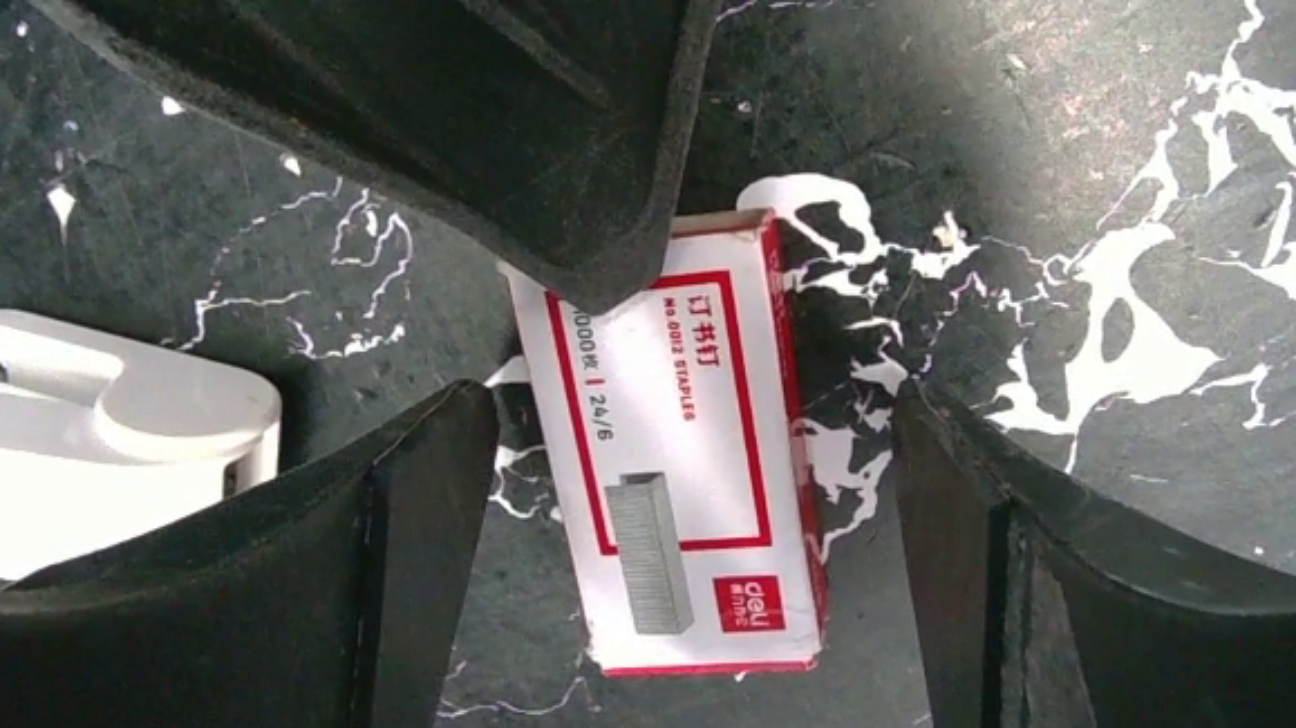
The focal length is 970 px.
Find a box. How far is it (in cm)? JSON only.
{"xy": [661, 377], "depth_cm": 14.4}
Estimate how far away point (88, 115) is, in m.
0.16
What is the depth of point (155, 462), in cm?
14.1
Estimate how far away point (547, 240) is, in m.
0.12
